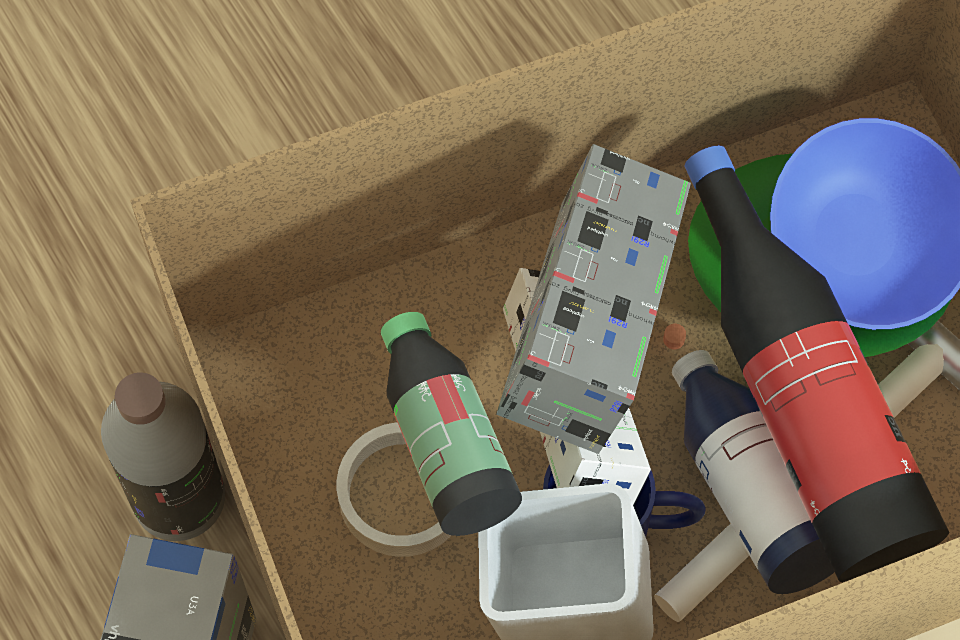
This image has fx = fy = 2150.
* **the bottle seen at 163,458 ↔ the box seen at 595,301 distance (feet):** 1.0
* **less depth (the point at 504,286 vs the box seen at 595,301):** box seen at 595,301
* **depth to the point at 938,430 (feet):** 5.0
* **more distant: the point at 62,228 or the bottle seen at 163,458:** point at 62,228
* **closer one (the point at 117,331, the point at 172,590):** point at 172,590
* **range to the point at 745,424 (feet):** 4.8
